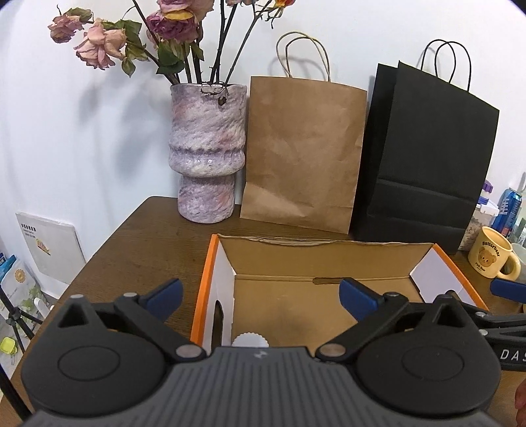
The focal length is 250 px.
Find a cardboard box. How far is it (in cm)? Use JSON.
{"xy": [273, 288], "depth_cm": 31.3}
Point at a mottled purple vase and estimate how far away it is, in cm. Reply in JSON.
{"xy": [207, 138], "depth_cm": 34.5}
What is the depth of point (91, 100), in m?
0.433
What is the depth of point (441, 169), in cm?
34.0
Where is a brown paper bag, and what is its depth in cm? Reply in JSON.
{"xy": [305, 126], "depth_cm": 38.7}
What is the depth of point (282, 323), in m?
0.266
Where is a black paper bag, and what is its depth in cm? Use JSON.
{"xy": [430, 135], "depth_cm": 31.9}
